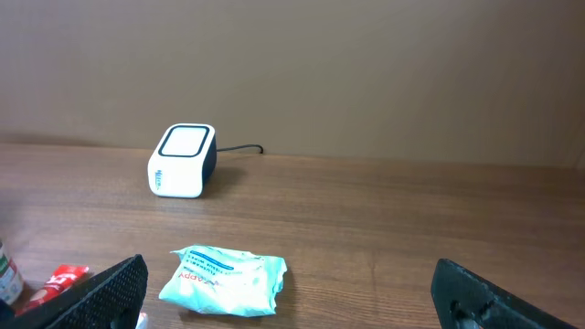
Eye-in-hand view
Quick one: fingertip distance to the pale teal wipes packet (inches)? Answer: 8.5 in
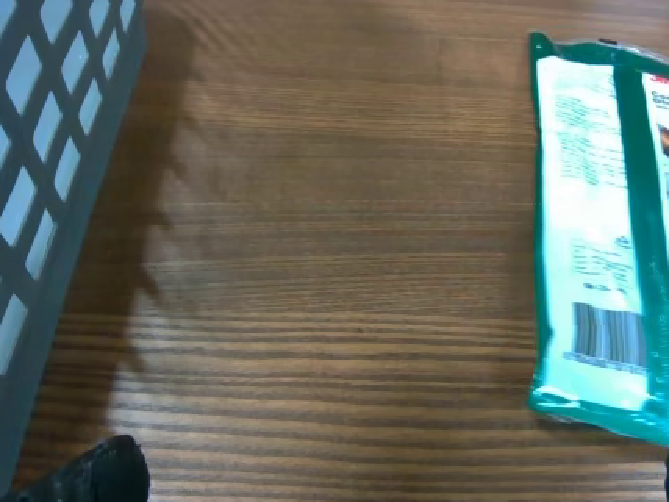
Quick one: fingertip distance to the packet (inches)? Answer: 7.3 in
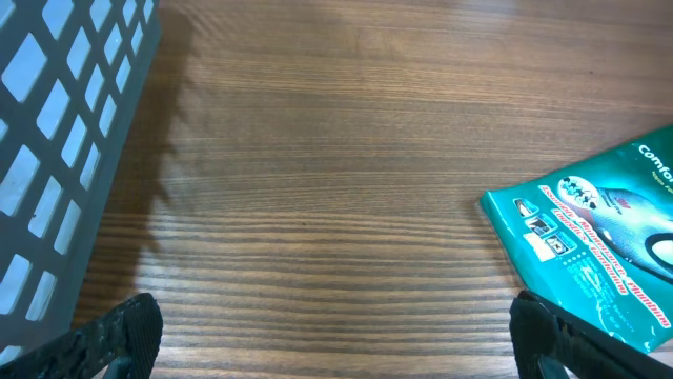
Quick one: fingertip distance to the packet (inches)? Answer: 9.6 in
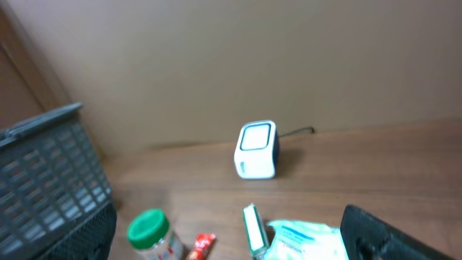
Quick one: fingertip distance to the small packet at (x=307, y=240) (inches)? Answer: 10.6 in
